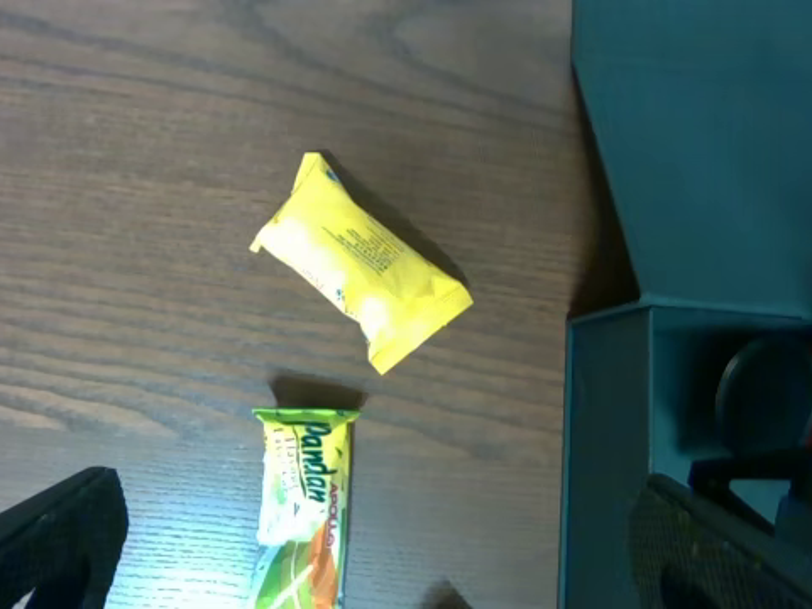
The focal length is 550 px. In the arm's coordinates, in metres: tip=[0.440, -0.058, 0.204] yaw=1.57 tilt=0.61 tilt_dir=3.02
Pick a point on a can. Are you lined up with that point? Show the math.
Can: at (792, 405)
Where the gripper would land if lowered vertically: (338, 423)
Offset right in the image ≈ 0.191 m
Offset up in the image ≈ 0.013 m
Image right, in the arm's axes = (cos(yaw), sin(yaw)) = (cos(1.57), sin(1.57)) = (0.001, 1.000)
Image up, in the arm's axes = (-sin(yaw), cos(yaw)) = (-1.000, 0.001)
Move = offset right × image right + offset up × image up = 0.191 × (0.001, 1.000) + 0.013 × (-1.000, 0.001) = (-0.013, 0.191) m
New position = tip + move = (0.440, -0.058) + (-0.013, 0.191) = (0.427, 0.133) m
Length of the move = √((-0.013)² + 0.191²) = 0.191 m
Lined up (within 0.02 m)? 0.191 ≥ 0.02, so no
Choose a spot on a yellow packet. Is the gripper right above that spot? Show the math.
Yellow packet: at (386, 286)
Where the gripper would land if lowered vertically: (338, 423)
Offset right in the image ≈ 0.023 m
Offset up in the image ≈ 0.070 m
Image right, in the arm's axes = (cos(yaw), sin(yaw)) = (cos(1.57), sin(1.57)) = (0.001, 1.000)
Image up, in the arm's axes = (-sin(yaw), cos(yaw)) = (-1.000, 0.001)
Move = offset right × image right + offset up × image up = 0.023 × (0.001, 1.000) + 0.070 × (-1.000, 0.001) = (-0.070, 0.023) m
New position = tip + move = (0.440, -0.058) + (-0.070, 0.023) = (0.370, -0.035) m
Length of the move = √((-0.070)² + 0.023²) = 0.074 m
Lined up (within 0.02 m)? 0.074 ≥ 0.02, so no
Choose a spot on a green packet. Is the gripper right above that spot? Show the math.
Green packet: at (307, 433)
Where the gripper would land if lowered vertically: (338, 423)
Offset right in the image ≈ -0.015 m
Offset up in the image ≈ -0.005 m
Image right, in the arm's axes = (cos(yaw), sin(yaw)) = (cos(1.57), sin(1.57)) = (0.001, 1.000)
Image up, in the arm's axes = (-sin(yaw), cos(yaw)) = (-1.000, 0.001)
Move = offset right × image right + offset up × image up = -0.015 × (0.001, 1.000) + (-0.005) × (-1.000, 0.001) = (0.005, -0.015) m
New position = tip + move = (0.440, -0.058) + (0.005, -0.015) = (0.445, -0.073) m
Length of the move = √(0.005² + (-0.015)²) = 0.016 m
Lined up (within 0.02 m)? 0.016 < 0.02, so yes
